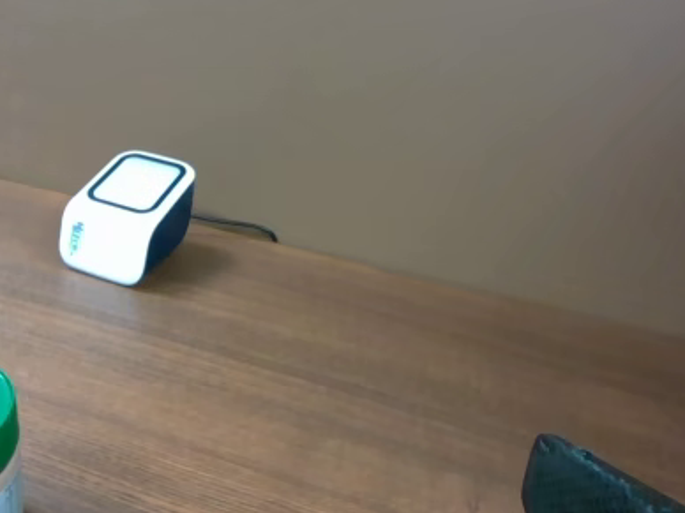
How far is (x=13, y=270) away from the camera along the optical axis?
474 millimetres

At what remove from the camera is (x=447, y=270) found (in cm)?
64.9

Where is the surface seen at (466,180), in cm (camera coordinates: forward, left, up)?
(60.5, -12.2, 7.7)

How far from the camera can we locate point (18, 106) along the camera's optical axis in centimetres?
61.9

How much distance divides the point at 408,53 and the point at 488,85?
80 mm

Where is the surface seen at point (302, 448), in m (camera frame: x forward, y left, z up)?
(0.367, 0.026, -0.123)

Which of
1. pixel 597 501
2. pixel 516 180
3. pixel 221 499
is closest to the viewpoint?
pixel 597 501

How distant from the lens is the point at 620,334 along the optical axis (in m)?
0.62

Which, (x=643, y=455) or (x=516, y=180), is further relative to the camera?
(x=516, y=180)

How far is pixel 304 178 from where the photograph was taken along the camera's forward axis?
622mm

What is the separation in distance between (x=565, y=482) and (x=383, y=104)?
1.720 feet

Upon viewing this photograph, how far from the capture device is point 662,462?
1.461 feet

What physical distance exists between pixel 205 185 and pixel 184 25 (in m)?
0.17

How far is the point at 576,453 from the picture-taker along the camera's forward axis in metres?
0.09

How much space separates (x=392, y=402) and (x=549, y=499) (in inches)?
13.72

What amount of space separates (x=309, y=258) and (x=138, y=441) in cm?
33.0

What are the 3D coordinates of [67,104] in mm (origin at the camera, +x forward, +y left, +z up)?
(613, 314, 175)

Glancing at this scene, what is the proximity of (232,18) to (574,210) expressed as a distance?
0.39 m

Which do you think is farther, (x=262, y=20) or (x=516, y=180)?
(x=516, y=180)

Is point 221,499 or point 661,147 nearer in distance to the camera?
point 221,499

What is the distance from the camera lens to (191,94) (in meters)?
0.59

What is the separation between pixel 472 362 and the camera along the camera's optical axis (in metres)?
0.51

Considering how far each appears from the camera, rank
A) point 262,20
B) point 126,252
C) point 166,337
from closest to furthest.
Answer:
point 166,337
point 126,252
point 262,20
